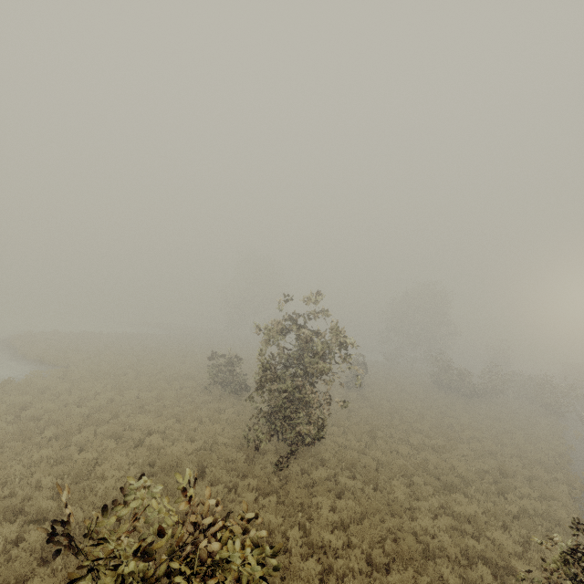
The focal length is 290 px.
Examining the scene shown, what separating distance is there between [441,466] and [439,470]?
0.20 metres

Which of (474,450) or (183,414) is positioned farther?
(474,450)

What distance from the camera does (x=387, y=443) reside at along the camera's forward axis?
15.8 meters

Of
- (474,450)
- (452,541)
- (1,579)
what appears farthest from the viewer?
(474,450)

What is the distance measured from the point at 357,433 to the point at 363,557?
324 inches

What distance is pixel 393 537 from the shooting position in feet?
28.2

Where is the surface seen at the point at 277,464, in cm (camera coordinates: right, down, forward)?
(-48, 585, 993)

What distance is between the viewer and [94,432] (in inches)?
486

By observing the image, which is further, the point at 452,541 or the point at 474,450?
the point at 474,450

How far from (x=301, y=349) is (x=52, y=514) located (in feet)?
28.1

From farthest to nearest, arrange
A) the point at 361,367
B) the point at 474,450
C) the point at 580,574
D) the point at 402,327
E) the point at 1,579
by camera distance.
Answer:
the point at 402,327 → the point at 361,367 → the point at 474,450 → the point at 1,579 → the point at 580,574

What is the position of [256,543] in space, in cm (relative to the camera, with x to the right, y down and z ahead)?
(-46, 331, 385)

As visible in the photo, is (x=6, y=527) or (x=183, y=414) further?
(x=183, y=414)

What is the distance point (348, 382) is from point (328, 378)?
3.90m

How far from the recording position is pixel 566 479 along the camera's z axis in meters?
13.6

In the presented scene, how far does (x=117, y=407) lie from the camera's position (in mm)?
13750

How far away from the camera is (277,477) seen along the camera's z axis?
35.8 ft

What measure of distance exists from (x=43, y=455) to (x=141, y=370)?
13361 mm

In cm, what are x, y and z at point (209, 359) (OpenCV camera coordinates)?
(-549, 446, 1941)

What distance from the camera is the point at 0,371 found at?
18.8 m
